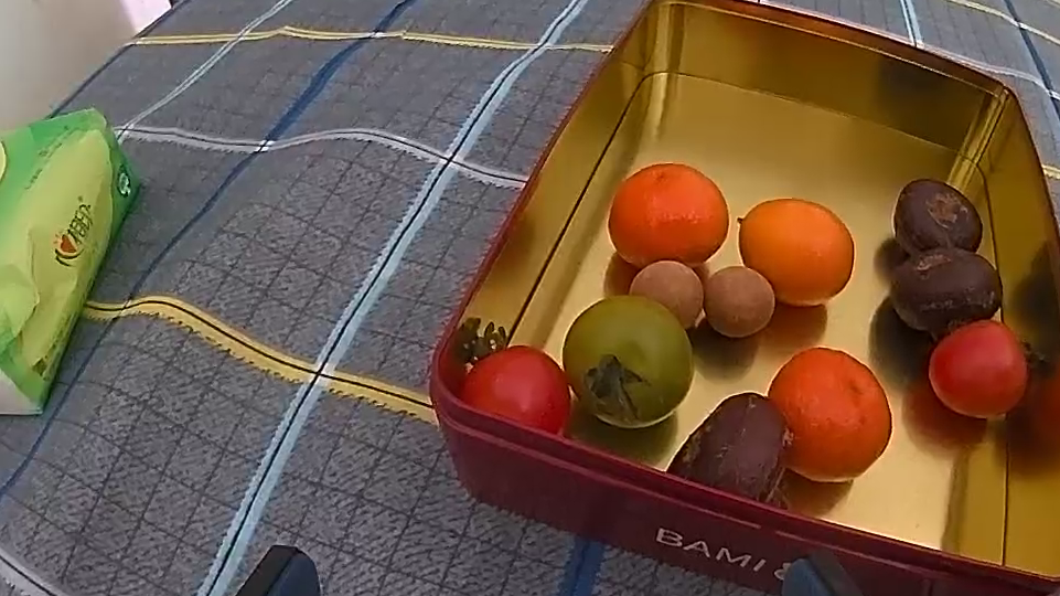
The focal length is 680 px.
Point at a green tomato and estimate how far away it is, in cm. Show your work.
Location: (625, 360)
Edge pixels: (603, 299), (655, 424)
Span in the image = √((655 - 603)² + (424 - 299)²) = 135 px
Real span ≈ 3.7 cm
Distance = focal length × real span / span in the image = 680 × 3.7 / 135 = 18.6 cm
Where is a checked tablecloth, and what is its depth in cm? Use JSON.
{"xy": [281, 242], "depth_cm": 24.0}
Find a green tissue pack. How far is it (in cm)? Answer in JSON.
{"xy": [6, 275], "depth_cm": 19.7}
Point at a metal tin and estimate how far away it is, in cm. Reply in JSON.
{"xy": [767, 529], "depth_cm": 14.2}
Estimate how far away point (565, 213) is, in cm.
24.4
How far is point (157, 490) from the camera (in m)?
0.192
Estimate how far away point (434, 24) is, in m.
0.351
